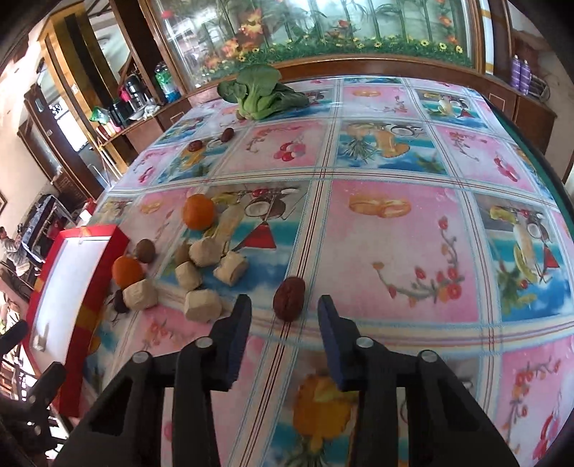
Question: Using the usual image convention with the origin at the top-left corner, which has a smaller row index: the bok choy or the kiwi?
Answer: the bok choy

Question: An instruction says 'move ___ from the dark red date to reach the kiwi' in the camera's view. Which word would make it wrong, left or right?
Answer: right

Question: In a nearest-first ordering of the bok choy and the dark red date by distance from the camera, would placing the dark red date first be correct or wrong?
Answer: correct

Question: If I'm facing the camera, should I look to my left or right of the kiwi to find the dark red date?
Answer: left

Question: If the two objects were slid sideways until they lined up along the camera's line of sight, which would be blocked from view, the kiwi or the dark red date?
Answer: the kiwi

Question: Does the bok choy fail to be farther from the camera than the kiwi?
Answer: no

